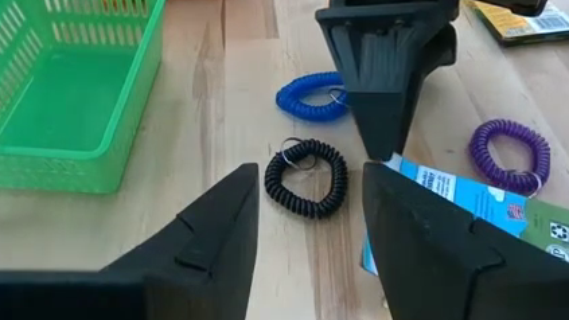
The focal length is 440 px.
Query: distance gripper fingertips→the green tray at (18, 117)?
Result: 0.251 m.
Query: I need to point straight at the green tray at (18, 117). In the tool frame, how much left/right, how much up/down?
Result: 0.180 m to the left, then 0.052 m down.
